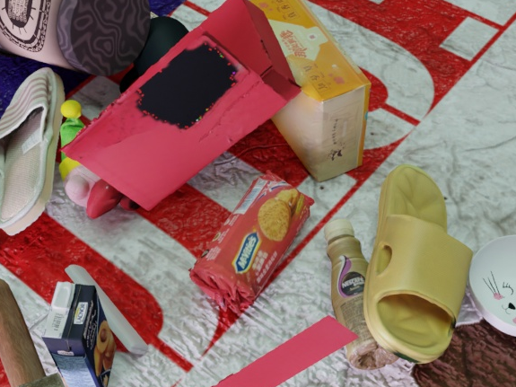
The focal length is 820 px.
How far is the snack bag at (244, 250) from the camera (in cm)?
90.9
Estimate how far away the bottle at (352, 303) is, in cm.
86.9
